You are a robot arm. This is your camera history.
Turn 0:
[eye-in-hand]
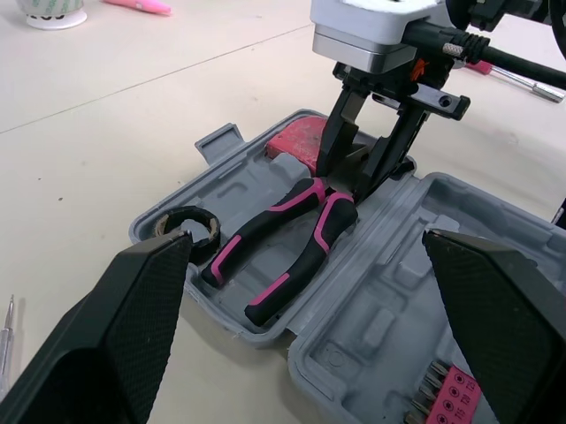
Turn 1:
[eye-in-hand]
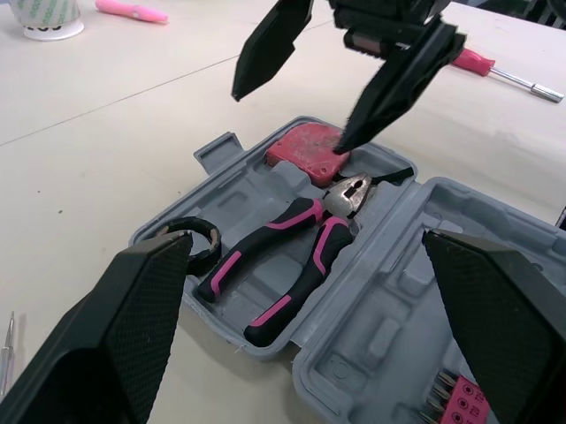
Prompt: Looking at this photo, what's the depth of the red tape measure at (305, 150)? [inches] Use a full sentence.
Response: The camera depth at the red tape measure at (305, 150) is 11.2in.

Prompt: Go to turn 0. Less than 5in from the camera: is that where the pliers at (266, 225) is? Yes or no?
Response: no

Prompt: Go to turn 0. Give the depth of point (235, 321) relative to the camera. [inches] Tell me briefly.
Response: The estimated depth of point (235, 321) from the camera is 7.5in.

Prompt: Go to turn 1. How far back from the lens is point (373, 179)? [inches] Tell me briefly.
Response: The distance between the lens and point (373, 179) is 10.6in.

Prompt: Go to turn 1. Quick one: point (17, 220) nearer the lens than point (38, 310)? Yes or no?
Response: no

